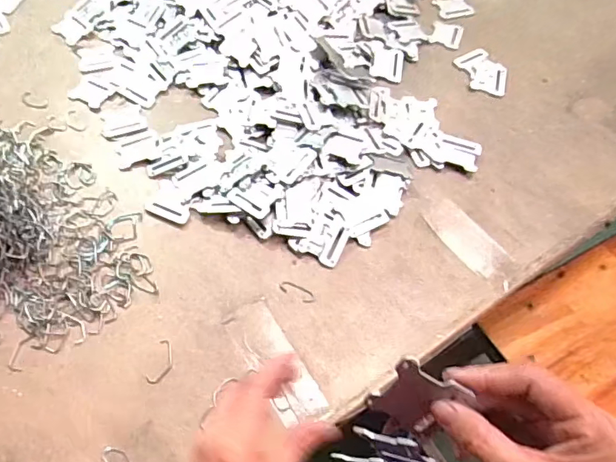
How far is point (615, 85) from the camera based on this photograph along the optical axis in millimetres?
677

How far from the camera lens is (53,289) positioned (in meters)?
0.460

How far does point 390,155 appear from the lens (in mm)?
572

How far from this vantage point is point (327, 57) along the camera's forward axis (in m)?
0.640

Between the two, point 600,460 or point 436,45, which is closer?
point 600,460

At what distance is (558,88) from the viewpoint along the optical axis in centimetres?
66.1

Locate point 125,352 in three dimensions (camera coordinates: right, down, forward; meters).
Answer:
(-0.175, 0.117, 0.444)

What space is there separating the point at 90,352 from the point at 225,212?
19.8 cm

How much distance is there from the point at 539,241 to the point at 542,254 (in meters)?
0.017

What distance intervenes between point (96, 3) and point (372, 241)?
534 mm

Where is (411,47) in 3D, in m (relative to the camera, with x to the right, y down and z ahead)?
(0.138, -0.249, 0.676)

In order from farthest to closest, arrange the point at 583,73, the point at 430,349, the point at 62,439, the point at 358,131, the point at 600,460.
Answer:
the point at 583,73
the point at 358,131
the point at 430,349
the point at 62,439
the point at 600,460

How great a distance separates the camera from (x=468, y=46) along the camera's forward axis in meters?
0.693

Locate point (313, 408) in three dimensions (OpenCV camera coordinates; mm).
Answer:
(4, 157, 430)

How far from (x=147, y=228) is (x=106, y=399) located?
0.180 meters

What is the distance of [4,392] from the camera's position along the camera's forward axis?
1.347 ft

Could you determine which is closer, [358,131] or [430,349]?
[430,349]

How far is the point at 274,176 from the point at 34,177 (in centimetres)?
27.8

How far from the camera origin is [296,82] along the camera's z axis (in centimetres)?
61.1

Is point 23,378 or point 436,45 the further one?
point 436,45

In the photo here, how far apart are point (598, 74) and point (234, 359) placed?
0.596 meters

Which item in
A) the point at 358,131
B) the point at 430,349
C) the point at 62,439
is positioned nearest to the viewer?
the point at 62,439

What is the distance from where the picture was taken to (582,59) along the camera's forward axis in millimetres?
681
